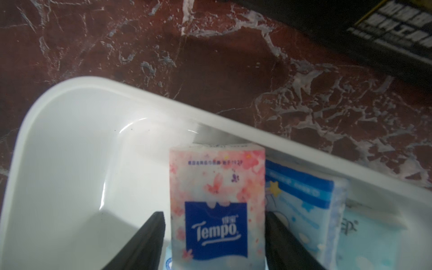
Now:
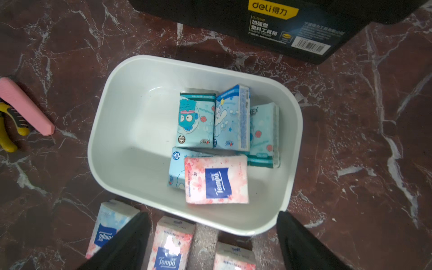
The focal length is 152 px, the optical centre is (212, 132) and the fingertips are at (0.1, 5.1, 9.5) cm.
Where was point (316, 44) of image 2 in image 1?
out of view
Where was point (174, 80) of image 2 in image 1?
[171, 113]
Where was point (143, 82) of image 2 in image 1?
[109, 116]
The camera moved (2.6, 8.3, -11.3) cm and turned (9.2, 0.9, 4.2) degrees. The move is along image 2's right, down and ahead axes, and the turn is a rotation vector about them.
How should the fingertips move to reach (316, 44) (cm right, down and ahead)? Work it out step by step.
Same point in image 1: out of view, so can't triangulate
Estimated depth ≈ 19.0 cm
Right of the camera ≈ 13.1 cm
Down from the camera ≈ -10.3 cm
From the fingertips = (right, down, depth) - fingertips = (13.1, -10.3, 19.0) - (0.1, 5.1, 9.5) = (13.0, -15.4, 9.5) cm
Between the fingers? no
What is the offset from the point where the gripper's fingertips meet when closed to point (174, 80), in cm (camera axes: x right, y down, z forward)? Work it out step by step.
Same point in image 1: (171, 113)
Lens distortion: small
Corrected for the turn = (171, 113) rotated by (-9.2, -0.9, -4.2) degrees = (168, 141)
Parallax in y = 141 - 80 = 61 px
Pixels from centre = 141 - 132 = 9 px
Depth = (focal length * move down - pixels from centre * move ahead) / parallax = (152 * 8.3 - 9 * (-11.3)) / 61 = (1261.6 - (-101.7)) / 61 = 1363.3 / 61 = 22.3 cm
Right of the camera ≈ -5.6 cm
Down from the camera ≈ -7.1 cm
From the fingertips = (right, down, depth) - fingertips = (-5.6, -7.1, 22.3) - (0.1, 5.1, 9.5) = (-5.7, -12.2, 12.8) cm
Between the fingers? no
